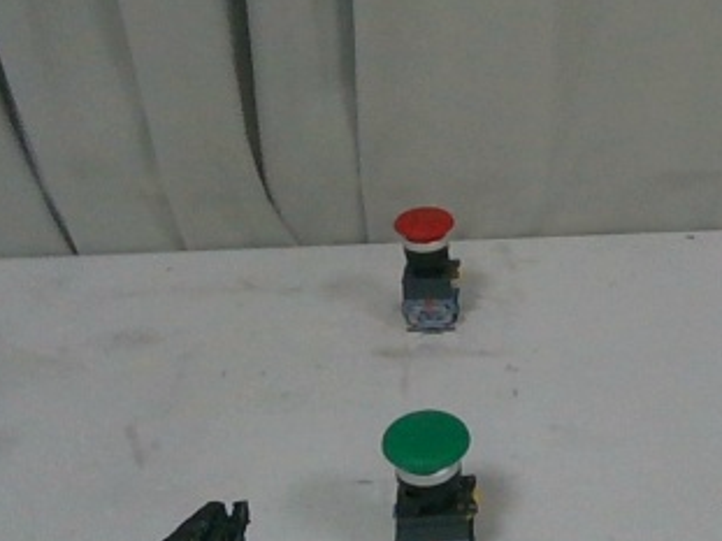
[request] Which is farther from the spot the photo was taken from, the spot at (302, 152) or the spot at (94, 470)?
[reply] spot at (302, 152)
[request] Now find how far the spot at (581, 42) is from the spot at (302, 152). (in centimeters)
[reply] 21.2
[request] Depth estimate for the spot at (182, 17), please. (in centimeters)
[reply] 62.3
[request] For this image, determine the depth of the spot at (581, 42). (in centimeters)
[reply] 60.9
[request] distance camera the spot at (8, 458)
(in centimeters)
[reply] 55.7
[request] How far is the spot at (107, 391) from me, looking through this camera, in centimeters?
[reply] 60.2
[request] Estimate the true distance between the spot at (8, 458) and the spot at (660, 312). (in centimeters)
[reply] 41.1
